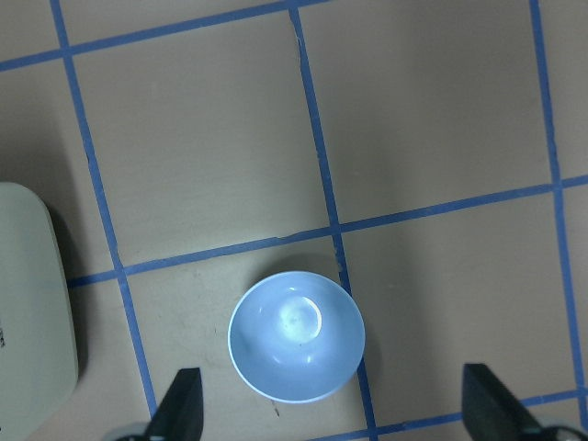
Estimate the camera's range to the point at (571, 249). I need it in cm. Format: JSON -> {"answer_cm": 50.6}
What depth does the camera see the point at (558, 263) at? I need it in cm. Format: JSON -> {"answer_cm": 50.6}
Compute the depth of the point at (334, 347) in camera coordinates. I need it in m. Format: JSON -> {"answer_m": 0.470}
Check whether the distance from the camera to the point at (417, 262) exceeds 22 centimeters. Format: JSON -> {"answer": true}
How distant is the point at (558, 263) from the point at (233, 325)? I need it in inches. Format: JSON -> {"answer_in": 15.1}
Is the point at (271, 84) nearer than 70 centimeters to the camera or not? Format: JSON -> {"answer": true}
